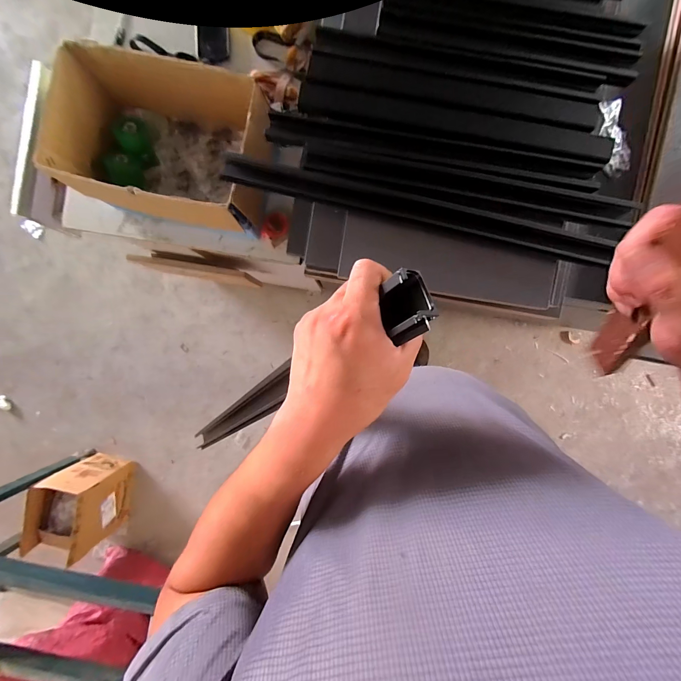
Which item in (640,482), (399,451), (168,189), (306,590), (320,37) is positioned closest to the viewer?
(306,590)

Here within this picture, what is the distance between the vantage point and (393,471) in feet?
0.882

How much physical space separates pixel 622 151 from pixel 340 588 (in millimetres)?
886

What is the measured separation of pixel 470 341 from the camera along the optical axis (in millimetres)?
1450

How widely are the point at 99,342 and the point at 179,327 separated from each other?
0.386m

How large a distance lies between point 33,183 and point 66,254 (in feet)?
2.443

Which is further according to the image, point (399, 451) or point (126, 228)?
point (126, 228)

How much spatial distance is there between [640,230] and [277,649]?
14.38 inches

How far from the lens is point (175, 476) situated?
1483 millimetres

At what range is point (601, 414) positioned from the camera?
1416mm

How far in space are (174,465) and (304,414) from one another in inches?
61.45

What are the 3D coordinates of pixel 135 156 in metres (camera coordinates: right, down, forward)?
(-0.434, -0.389, 0.658)

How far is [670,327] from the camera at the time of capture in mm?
218

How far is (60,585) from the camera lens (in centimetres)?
88.6

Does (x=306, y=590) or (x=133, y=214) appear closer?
(x=306, y=590)

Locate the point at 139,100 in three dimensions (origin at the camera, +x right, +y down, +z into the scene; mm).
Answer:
(-417, -498, 644)

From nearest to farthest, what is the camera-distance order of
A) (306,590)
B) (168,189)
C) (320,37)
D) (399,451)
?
(306,590) < (399,451) < (320,37) < (168,189)

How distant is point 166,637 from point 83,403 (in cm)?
155.5

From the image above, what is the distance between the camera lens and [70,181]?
0.565 meters

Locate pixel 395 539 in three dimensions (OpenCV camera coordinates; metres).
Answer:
(0.038, 0.137, 0.214)

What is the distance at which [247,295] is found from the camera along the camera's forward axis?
140.0 cm

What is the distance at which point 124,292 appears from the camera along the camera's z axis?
1437 millimetres
